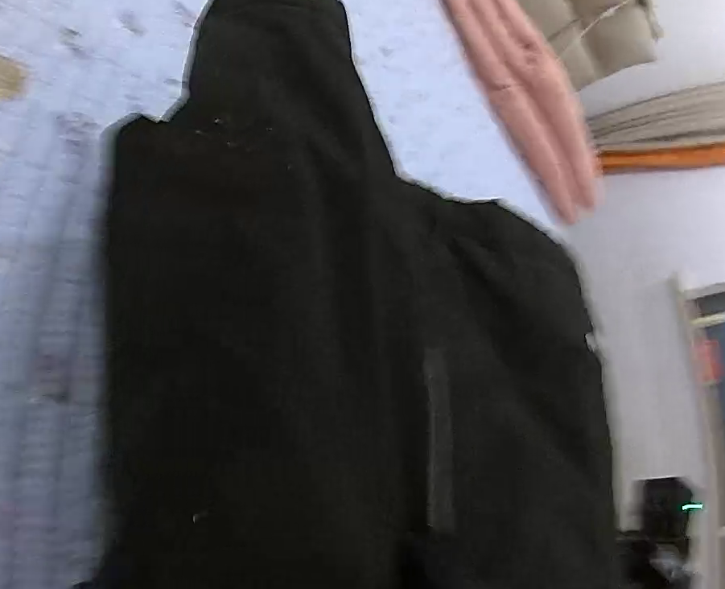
(1) distance pixel <264, 560> and pixel <586, 249>
Give it in cm. Round it. Just the number.
Solution: 219
(2) Which one is closer up, pixel <228, 320> or pixel <264, 560>?
Solution: pixel <264, 560>
(3) Depth reading at pixel <586, 249>, in cm? Round it. Just the number.
Solution: 202
(4) Pixel <359, 459> — depth, in cm? Round it. Just the number.
Solution: 11
(5) Depth estimate for pixel <567, 409>, please. Give it in cm. Round it. Just the number.
Solution: 17
(6) Guess how far pixel <52, 373> is from the lens. Give it in cm. Round it. Just the number.
Solution: 10
(7) what depth is pixel <412, 566> at
Give it in cm. Round it. Just the number.
Solution: 10
